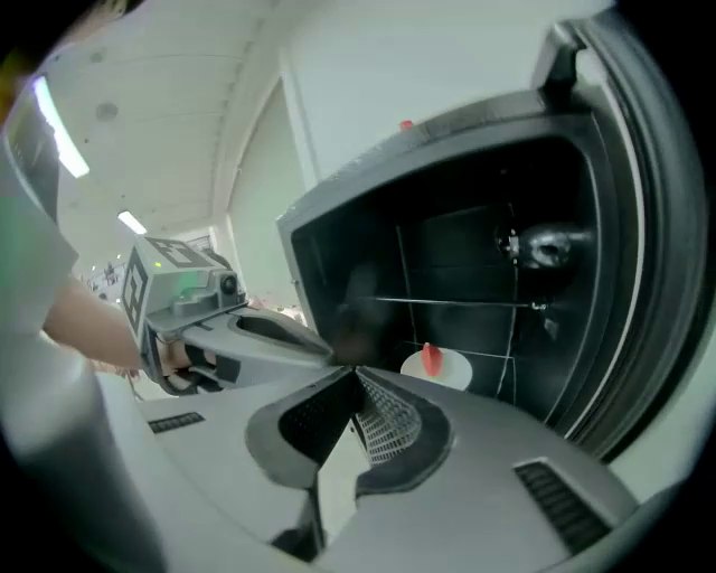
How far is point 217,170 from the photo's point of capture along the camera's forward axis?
6.244 feet

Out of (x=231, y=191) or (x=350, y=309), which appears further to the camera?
(x=231, y=191)

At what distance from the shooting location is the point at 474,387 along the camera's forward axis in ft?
1.325

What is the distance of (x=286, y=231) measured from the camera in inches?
9.68

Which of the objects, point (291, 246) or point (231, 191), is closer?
point (291, 246)

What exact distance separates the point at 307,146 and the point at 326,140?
0.514ft

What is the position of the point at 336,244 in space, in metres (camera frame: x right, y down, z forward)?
(-0.038, -0.074, 0.299)

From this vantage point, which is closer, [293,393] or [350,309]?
[293,393]

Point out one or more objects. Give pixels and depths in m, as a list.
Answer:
- plate (446, 368): 0.325 m

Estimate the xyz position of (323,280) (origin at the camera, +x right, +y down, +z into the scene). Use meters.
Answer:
(-0.058, -0.008, 0.289)

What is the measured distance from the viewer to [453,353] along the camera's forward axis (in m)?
0.359

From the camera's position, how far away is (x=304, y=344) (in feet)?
0.403

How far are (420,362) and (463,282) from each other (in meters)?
0.218

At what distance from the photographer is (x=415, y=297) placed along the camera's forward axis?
18.67 inches

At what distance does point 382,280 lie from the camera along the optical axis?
1.299 ft

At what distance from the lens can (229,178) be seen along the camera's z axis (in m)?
2.056

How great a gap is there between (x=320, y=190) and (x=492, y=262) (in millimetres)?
369

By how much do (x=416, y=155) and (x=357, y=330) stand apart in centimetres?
31.6
